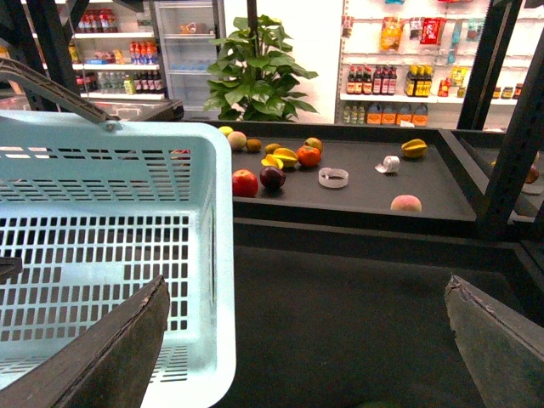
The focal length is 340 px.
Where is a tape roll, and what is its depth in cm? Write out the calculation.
Location: (333, 178)
Opposite edges: (318, 178), (348, 178)
Size in pixels = 348 − 318 = 30 px
Physical size ≈ 10.4 cm
Depth = focal length × physical size / size in pixels = 340 × 10.4 / 30 = 117.9 cm
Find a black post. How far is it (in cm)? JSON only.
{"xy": [518, 144], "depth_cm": 67.9}
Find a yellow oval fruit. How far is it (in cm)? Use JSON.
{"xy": [286, 156], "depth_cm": 128.3}
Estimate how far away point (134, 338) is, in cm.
7.8
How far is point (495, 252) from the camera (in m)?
0.745
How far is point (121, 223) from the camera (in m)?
0.489
